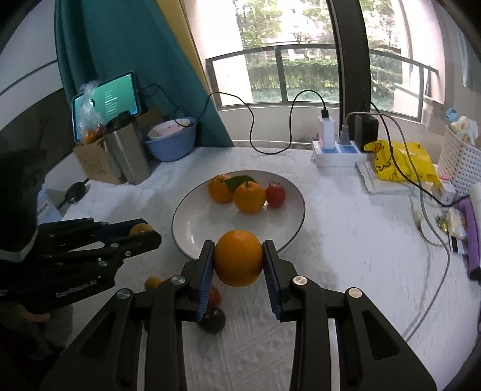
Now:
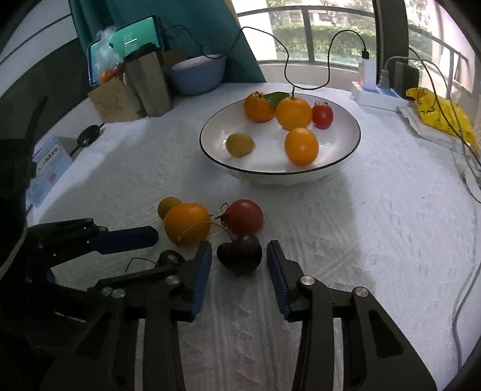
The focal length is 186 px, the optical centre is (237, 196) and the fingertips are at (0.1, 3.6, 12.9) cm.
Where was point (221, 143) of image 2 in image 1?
[189, 229]
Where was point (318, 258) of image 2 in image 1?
[261, 325]
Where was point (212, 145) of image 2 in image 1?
[182, 233]
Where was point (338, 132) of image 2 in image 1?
[289, 210]
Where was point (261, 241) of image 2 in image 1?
[223, 311]
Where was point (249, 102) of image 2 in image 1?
[212, 186]
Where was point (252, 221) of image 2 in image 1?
[214, 299]
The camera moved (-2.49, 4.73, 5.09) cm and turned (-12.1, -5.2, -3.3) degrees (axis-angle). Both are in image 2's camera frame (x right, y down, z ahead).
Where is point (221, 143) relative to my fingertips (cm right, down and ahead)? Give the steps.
Match in image 1: (189, 229)
Lens distortion: too large to triangulate
Estimated depth ≈ 21.2 cm
Right of the camera ≈ -1.9 cm
Down from the camera ≈ -6.2 cm
Offset = (right, down, depth) − fingertips = (-1.9, -6.2, 21.2) − (0.1, 3.6, 12.9) = (-2.0, -9.8, 8.3) cm
Between the fingers? no
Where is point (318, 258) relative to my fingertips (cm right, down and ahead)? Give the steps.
Match in image 1: (261, 325)
Lens distortion: too large to triangulate
Estimated depth ≈ 11.4 cm
Right of the camera ≈ 5.6 cm
Down from the camera ≈ 4.3 cm
Offset = (right, down, depth) − fingertips = (5.6, 4.3, 11.4) − (0.1, 3.6, 12.9) = (5.5, 0.7, -1.5) cm
Between the fingers? no
